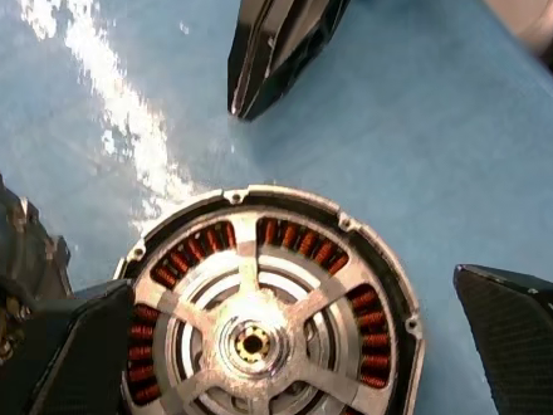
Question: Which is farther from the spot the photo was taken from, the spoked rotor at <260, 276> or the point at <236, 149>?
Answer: Probably the point at <236, 149>.

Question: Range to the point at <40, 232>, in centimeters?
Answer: Close to 12 cm.

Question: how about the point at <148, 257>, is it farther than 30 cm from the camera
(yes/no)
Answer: no

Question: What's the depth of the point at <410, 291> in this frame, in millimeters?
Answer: Looks like 128 mm.

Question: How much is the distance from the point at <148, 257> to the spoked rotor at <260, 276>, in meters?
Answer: Best guess: 0.03 m.

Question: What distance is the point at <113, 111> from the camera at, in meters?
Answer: About 0.19 m.

